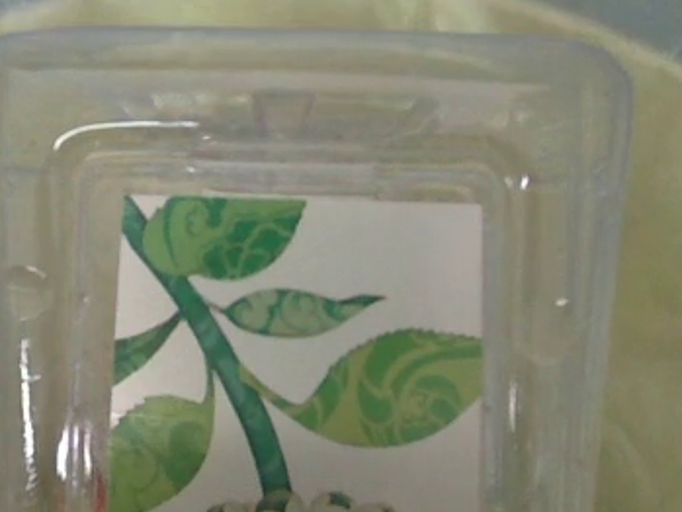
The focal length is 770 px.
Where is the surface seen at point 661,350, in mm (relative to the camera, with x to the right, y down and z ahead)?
(75, 23, 187)

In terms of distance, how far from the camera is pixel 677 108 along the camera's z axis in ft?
0.488

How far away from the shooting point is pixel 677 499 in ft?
0.662

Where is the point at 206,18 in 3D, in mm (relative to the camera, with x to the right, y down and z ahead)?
(-29, -50, 162)

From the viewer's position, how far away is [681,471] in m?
0.198

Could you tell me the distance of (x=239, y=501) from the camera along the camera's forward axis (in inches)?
2.30

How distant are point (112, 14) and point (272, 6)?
0.112 ft

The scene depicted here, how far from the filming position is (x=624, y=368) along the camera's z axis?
202 mm

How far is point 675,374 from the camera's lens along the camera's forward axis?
188mm

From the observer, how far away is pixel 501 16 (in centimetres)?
16.0

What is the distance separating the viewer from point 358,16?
0.161m

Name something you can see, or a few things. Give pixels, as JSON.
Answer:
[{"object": "clear green-label bottle", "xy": [296, 468]}]
